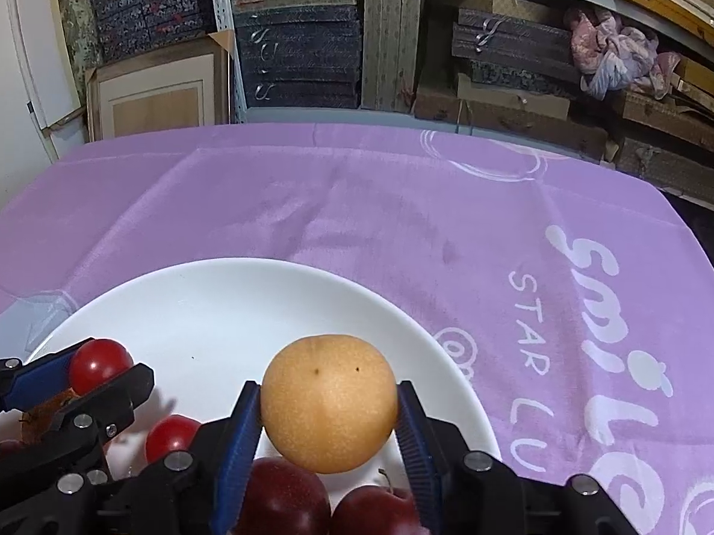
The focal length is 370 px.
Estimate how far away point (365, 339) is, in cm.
17.8
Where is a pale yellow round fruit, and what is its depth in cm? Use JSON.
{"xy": [330, 404], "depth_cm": 10.4}
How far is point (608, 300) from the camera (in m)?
0.216
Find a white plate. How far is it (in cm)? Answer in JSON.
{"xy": [210, 323], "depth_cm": 20.4}
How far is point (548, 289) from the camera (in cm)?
22.6
